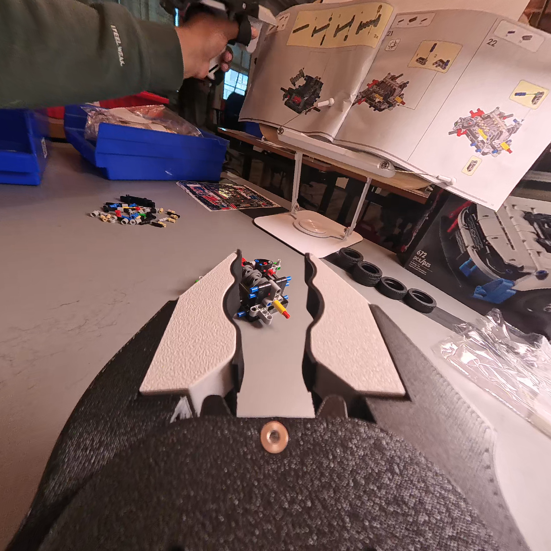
**Which sits further from the lens, the surface at <23, 455> or the surface at <207, 380>?**
the surface at <23, 455>

**The surface at <170, 0> is less than 15 centimeters from camera, true? (yes/no)**
no

**Please estimate how far the surface at <506, 170> lies from the surface at <170, 0>. (Unit: centimetres)**
51.8 centimeters

**What is the Euclidean distance between the surface at <23, 455> and the surface at <207, 380>? (Unit: centimetres)**
15.1 centimeters

**Estimate the extra distance from the camera to the surface at <417, 203> compared with the surface at <506, 170>. (Unit: centimetres)**
119.8 centimeters

